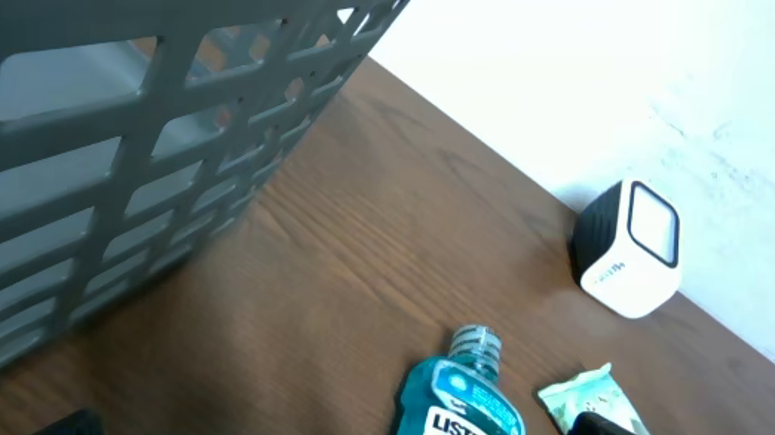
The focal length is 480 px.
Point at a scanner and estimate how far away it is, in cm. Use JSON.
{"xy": [627, 248], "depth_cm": 44.9}
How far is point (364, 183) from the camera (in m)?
0.39
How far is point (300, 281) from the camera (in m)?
0.29
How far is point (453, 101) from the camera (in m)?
0.56
